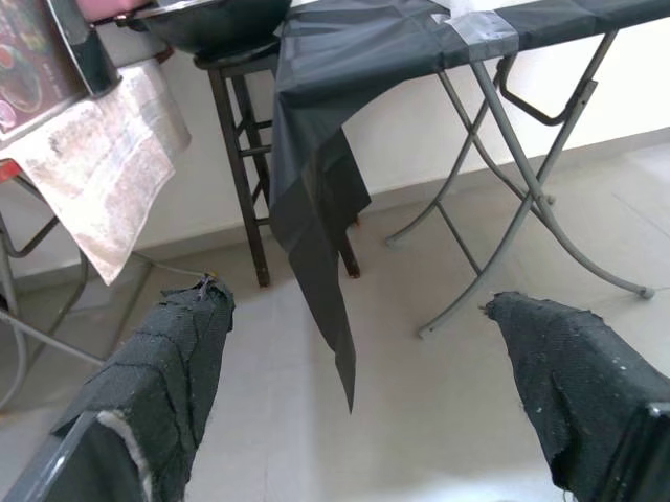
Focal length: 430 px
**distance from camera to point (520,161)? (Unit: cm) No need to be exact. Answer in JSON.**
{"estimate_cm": 80}

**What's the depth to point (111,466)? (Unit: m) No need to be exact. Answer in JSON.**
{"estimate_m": 0.06}

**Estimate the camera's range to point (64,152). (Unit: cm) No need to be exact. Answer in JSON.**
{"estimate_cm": 62}

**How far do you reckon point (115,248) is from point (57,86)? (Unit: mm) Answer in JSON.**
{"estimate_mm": 288}

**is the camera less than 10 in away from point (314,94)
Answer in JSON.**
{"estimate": false}

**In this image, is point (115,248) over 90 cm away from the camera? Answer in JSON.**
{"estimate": false}

